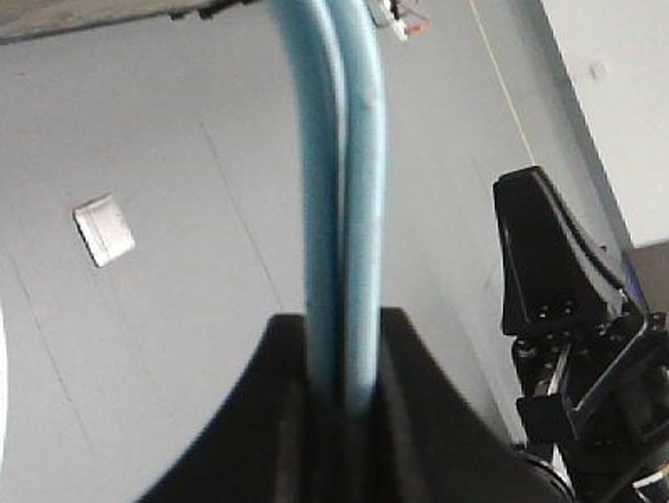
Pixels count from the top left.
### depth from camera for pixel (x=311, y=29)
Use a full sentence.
Relative to the camera, pixel (x=311, y=29) sits at a depth of 8.8 cm.

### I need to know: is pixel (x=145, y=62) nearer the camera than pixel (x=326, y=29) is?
no

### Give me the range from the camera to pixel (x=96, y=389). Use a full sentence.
The scene depth at pixel (x=96, y=389) is 145.4 cm.

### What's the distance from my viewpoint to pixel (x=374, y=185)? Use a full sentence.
In camera coordinates, pixel (x=374, y=185) has a depth of 9.5 cm.

